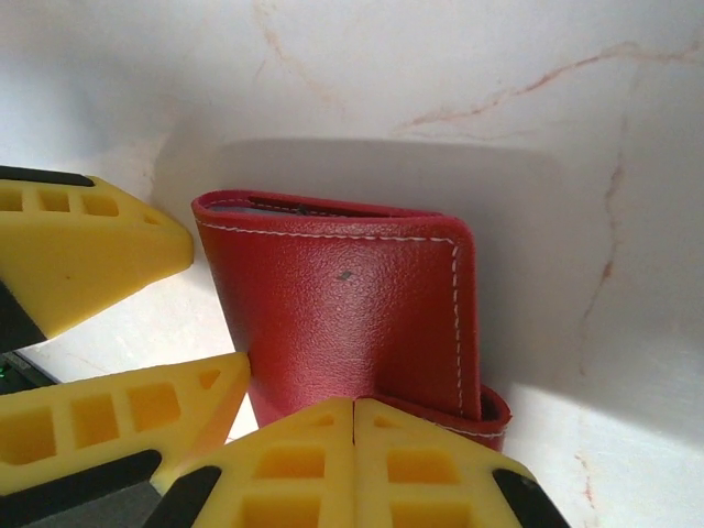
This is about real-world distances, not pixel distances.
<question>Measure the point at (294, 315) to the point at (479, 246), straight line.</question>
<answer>0.045 m</answer>
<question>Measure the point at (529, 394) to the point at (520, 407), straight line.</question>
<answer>0.005 m</answer>
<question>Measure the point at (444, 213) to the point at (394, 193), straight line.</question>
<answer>0.012 m</answer>
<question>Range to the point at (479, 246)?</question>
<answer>0.086 m</answer>
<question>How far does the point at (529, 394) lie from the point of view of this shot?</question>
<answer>0.095 m</answer>
